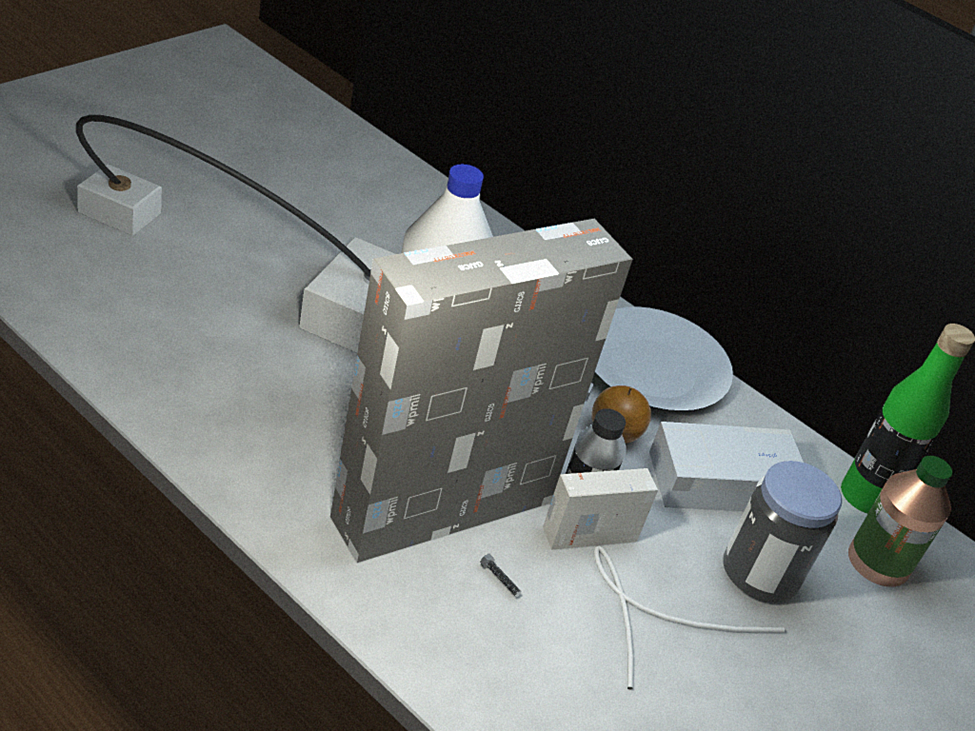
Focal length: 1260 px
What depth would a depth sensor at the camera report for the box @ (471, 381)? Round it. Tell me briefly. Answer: Estimated at 107 cm.
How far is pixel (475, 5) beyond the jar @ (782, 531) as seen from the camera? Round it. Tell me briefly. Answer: Something like 77 cm.
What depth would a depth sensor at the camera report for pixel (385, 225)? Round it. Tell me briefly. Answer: 157 cm or so.
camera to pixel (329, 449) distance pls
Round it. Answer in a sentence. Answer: It's 126 cm away.
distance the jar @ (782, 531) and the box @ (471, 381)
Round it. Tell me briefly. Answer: ~33 cm
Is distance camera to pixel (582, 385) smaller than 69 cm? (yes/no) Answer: No.
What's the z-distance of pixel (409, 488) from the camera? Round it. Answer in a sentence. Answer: Pixel (409, 488) sits about 113 cm away.
